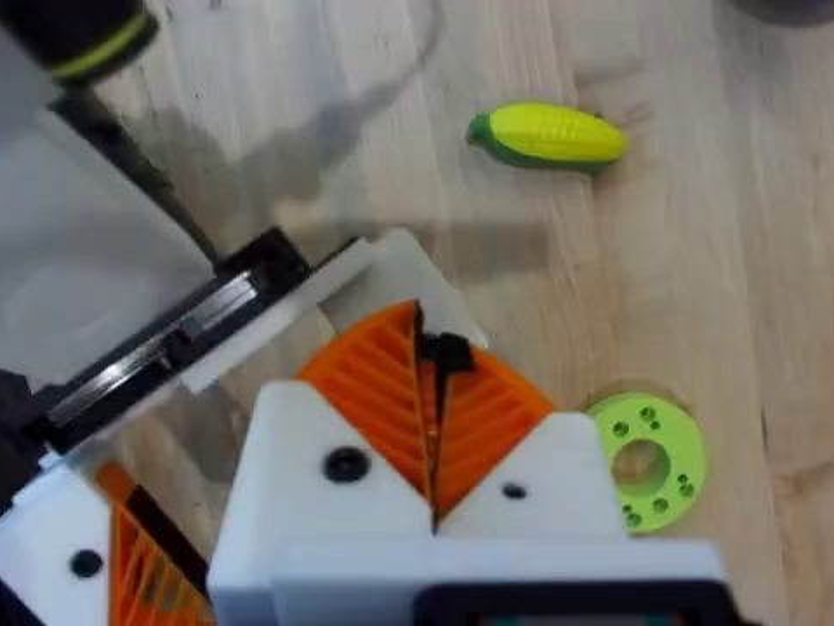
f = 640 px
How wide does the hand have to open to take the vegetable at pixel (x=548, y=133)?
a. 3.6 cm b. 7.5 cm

a

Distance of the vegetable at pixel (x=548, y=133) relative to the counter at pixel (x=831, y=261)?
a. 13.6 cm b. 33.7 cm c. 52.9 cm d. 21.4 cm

d

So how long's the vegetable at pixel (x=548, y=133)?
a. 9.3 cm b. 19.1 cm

a

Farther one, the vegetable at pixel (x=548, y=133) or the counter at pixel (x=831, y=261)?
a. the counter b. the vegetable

a

